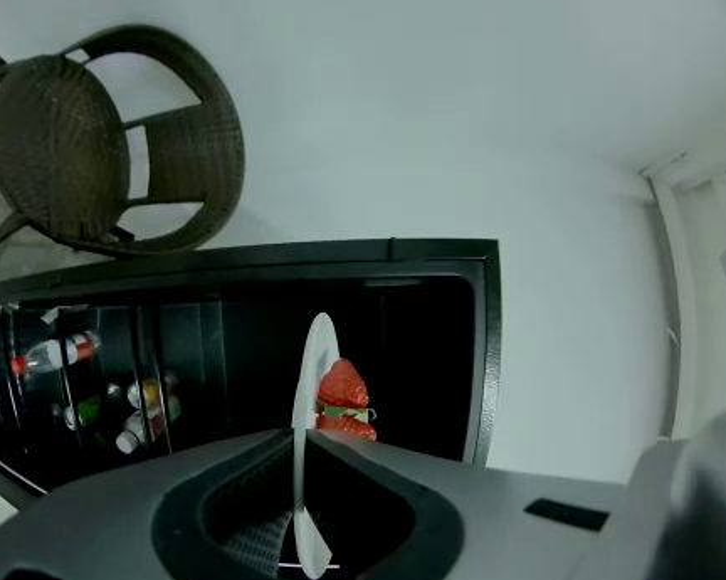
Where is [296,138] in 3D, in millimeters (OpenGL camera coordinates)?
(-213, 550, -825)

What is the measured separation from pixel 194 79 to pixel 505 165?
111.4cm

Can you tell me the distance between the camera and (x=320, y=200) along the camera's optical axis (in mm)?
849

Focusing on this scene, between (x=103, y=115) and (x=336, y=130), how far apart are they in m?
0.739

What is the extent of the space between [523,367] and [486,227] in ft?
1.744

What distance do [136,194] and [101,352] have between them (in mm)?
465

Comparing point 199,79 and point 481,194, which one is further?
point 481,194

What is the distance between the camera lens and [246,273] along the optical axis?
0.218 meters

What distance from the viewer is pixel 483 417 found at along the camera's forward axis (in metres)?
0.255

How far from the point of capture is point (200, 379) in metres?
0.450

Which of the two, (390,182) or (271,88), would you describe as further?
(390,182)

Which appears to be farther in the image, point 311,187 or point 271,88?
point 311,187

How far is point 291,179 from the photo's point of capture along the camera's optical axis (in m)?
0.831

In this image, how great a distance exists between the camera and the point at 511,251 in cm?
94.6

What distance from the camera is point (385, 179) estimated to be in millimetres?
886

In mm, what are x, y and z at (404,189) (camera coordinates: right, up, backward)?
(153, 355, -896)

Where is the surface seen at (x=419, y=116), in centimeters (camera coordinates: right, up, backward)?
(23.2, 63.2, -86.9)

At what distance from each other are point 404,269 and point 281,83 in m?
0.762

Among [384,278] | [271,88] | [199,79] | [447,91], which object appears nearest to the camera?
[384,278]

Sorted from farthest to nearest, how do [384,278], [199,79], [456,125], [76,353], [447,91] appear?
[456,125]
[447,91]
[199,79]
[76,353]
[384,278]

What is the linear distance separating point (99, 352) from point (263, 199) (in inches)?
27.73

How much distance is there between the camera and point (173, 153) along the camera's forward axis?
1.753ft

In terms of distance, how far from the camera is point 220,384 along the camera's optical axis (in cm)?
45.4
